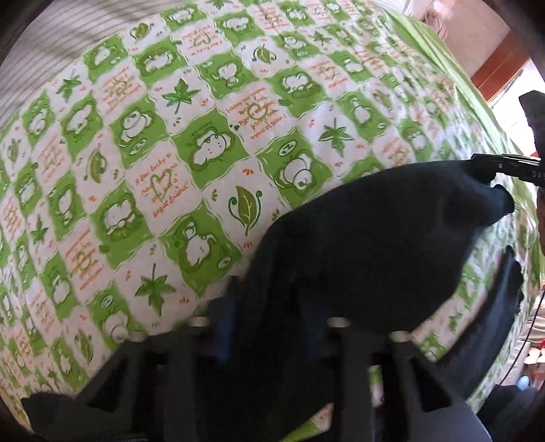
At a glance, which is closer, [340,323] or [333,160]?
[340,323]

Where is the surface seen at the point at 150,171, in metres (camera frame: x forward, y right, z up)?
(0.124, -0.080, 0.039)

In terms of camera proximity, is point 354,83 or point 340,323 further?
point 354,83

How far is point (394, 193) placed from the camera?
0.131 m

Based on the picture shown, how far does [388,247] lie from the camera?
0.124 m

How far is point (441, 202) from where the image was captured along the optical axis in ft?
0.433

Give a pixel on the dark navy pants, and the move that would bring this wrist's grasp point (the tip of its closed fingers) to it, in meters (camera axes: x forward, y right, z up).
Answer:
(382,245), offset (-0.006, 0.075, 0.023)

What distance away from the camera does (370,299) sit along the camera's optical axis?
118 millimetres

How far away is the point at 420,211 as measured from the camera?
129 millimetres

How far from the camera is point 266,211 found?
0.128 meters

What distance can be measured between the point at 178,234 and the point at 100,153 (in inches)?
3.83

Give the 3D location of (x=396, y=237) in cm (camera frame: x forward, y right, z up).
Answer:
(12.6, 8.8, -0.6)

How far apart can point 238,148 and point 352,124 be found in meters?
0.095

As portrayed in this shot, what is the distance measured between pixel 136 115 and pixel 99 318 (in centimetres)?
15.2

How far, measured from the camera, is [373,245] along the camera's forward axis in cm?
12.4

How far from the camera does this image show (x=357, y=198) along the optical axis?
5.10 inches

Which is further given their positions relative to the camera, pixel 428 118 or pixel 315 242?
pixel 428 118

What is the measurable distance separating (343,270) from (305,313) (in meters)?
0.048
